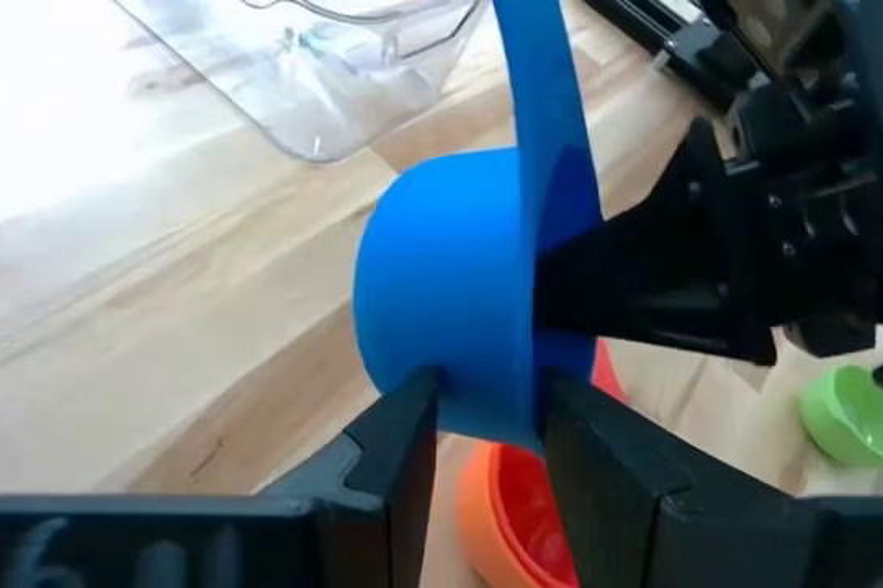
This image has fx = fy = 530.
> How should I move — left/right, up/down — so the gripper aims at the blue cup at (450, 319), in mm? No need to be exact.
Adjust 9 mm to the left and 14 mm up.
